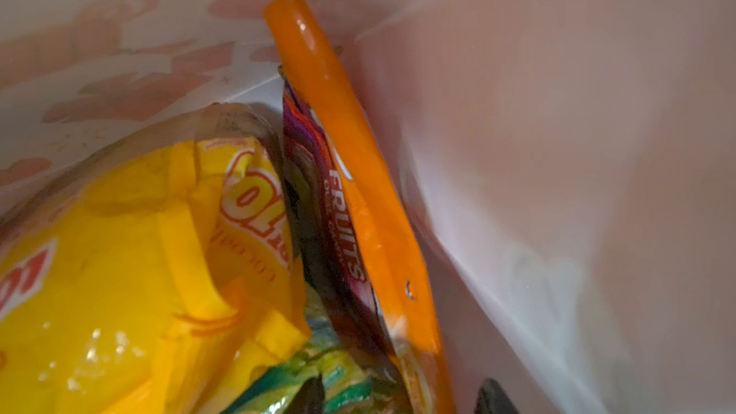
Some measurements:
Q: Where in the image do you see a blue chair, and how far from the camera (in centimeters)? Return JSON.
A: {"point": null, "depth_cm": null}
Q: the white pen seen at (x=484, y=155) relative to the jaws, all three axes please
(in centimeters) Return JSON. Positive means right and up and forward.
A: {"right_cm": null, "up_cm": null, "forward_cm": null}
